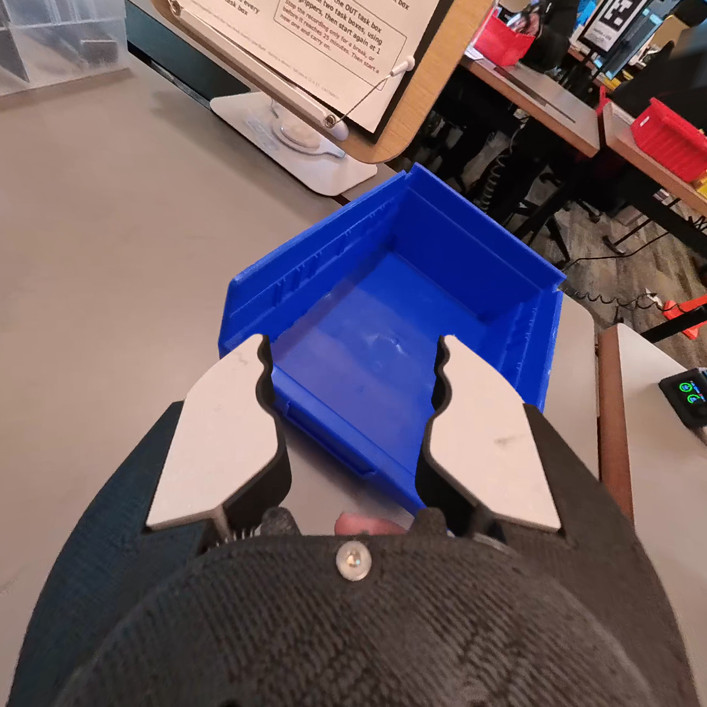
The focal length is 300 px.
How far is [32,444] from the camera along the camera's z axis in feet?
0.61

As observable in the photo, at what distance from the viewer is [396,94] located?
298 millimetres

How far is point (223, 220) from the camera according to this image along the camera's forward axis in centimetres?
32.8

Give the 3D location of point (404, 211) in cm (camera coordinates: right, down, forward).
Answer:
(6.3, -17.5, 36.7)

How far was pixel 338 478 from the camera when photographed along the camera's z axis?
24.0 centimetres

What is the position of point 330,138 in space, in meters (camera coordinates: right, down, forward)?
(-0.026, -0.238, 0.329)

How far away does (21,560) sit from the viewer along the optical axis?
0.16 m

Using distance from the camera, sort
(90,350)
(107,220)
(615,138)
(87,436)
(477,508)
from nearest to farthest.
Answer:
(477,508) < (87,436) < (90,350) < (107,220) < (615,138)

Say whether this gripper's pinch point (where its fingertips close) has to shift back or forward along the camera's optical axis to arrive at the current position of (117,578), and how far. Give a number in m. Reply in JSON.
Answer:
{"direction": "back", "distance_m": 0.094}

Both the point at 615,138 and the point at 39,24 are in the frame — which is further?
the point at 615,138

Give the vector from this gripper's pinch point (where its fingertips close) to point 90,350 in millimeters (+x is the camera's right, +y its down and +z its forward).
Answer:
(-196, 5, 76)

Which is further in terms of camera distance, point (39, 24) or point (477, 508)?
point (39, 24)

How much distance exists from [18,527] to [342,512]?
0.19 metres

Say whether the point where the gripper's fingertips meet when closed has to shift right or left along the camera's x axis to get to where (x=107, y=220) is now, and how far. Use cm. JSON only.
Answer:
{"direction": "left", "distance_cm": 23.0}

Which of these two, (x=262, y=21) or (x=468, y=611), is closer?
(x=468, y=611)

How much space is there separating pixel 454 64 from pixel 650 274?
3703mm

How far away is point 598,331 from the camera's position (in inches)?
76.23

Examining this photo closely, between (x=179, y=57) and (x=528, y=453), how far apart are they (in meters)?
0.68

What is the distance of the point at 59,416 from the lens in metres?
0.20

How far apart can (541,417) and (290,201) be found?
1.294 feet

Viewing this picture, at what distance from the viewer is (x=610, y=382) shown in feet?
1.44

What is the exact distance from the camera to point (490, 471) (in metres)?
0.07

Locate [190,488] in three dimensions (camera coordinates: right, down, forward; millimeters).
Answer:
(-35, 30, 65)

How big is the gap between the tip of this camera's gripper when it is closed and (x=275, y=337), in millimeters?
149

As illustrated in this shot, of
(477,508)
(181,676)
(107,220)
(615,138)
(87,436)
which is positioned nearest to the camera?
(181,676)

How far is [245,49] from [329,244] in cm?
24.0

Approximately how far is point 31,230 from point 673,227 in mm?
1937
